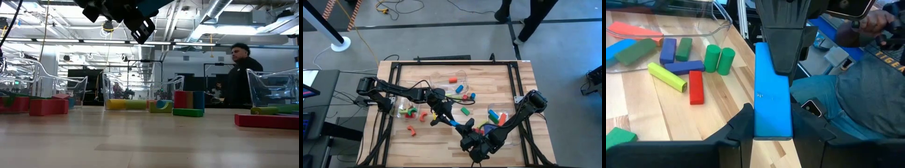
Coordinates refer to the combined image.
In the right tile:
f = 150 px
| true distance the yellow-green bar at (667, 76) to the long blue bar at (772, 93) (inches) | 9.6 |
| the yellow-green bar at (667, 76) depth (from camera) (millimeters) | 274 |
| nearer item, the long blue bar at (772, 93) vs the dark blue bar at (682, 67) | long blue bar |
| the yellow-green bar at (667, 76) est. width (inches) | 0.9 |
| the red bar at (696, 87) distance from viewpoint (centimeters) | 29.4 |
